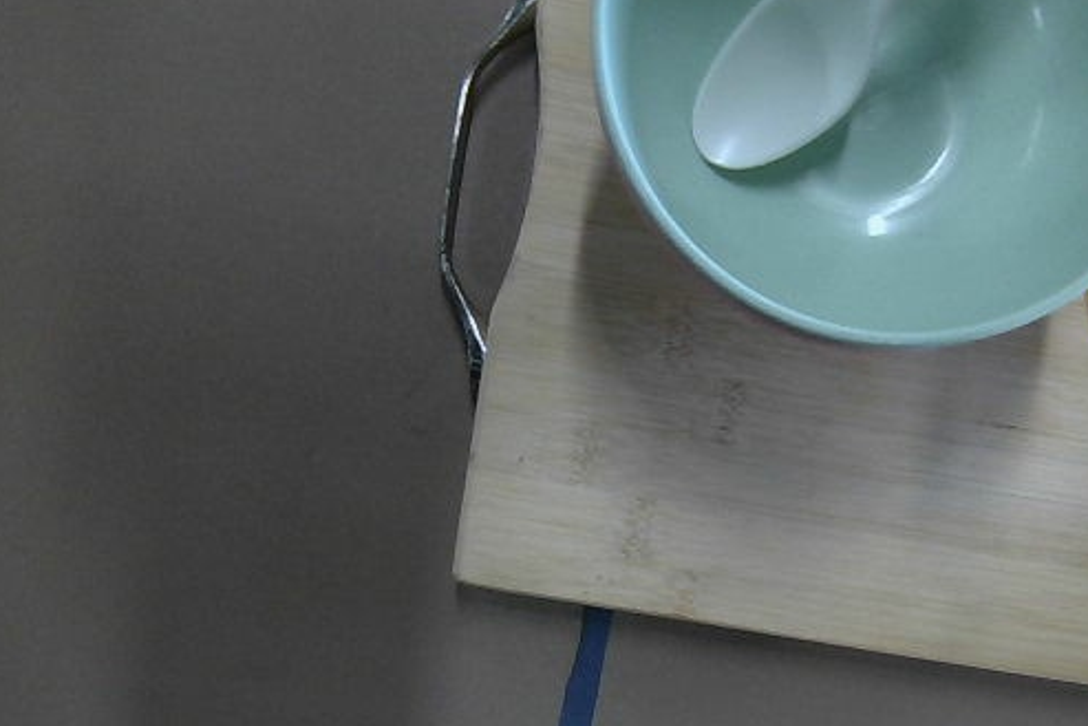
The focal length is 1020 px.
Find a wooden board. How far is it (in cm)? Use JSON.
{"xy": [685, 457], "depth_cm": 29.7}
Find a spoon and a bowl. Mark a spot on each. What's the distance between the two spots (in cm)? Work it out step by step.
Spoon: pixel (793, 65), depth ≈ 25.6 cm
Bowl: pixel (1025, 133), depth ≈ 26.0 cm
Difference across the image ≈ 6.2 cm
Depth difference = 26.0 - 25.6 = 0.4 cm
Distance = √(difference across the image² + depth difference²) = √(6.2² + 0.4²) = 6.2 cm
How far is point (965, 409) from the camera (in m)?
0.303
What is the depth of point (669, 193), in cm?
23.9
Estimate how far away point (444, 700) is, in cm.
31.0
